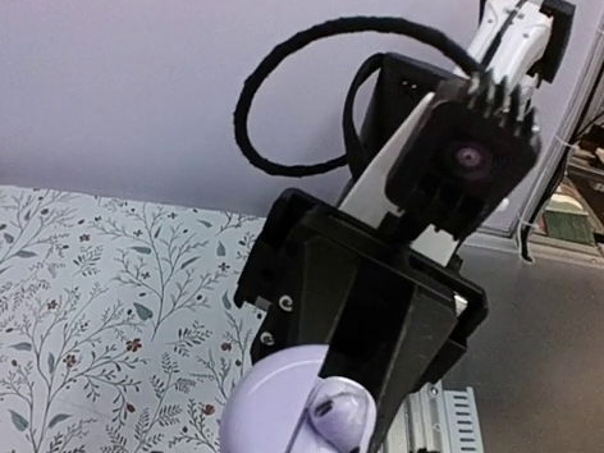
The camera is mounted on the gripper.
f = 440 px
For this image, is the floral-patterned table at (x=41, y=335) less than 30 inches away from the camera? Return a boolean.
True
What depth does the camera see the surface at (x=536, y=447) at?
It's 400 millimetres away.
